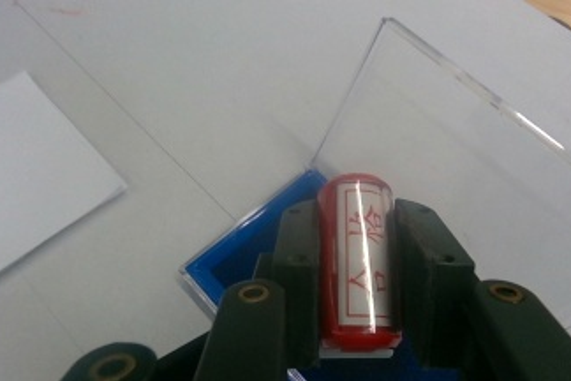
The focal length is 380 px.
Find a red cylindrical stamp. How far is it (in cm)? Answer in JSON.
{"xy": [360, 328], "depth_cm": 8.7}
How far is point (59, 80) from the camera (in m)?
0.23
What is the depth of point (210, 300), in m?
0.17
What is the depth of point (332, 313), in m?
0.09
